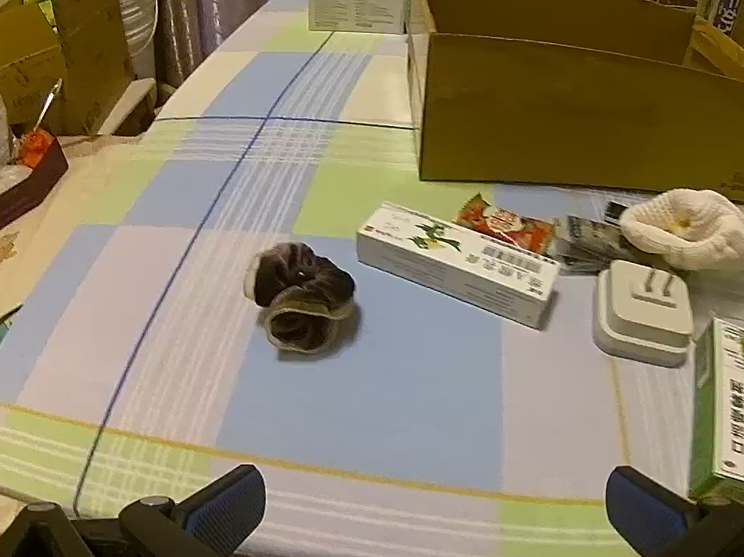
[request] Does the white box at column 506, row 279 have a width larger than 8 cm?
[reply] No.
[request] If the robot picked up the white box at column 506, row 279, which way would it have to carry it in the image to reach the cardboard box at column 534, row 80, down or up?
[reply] Up.
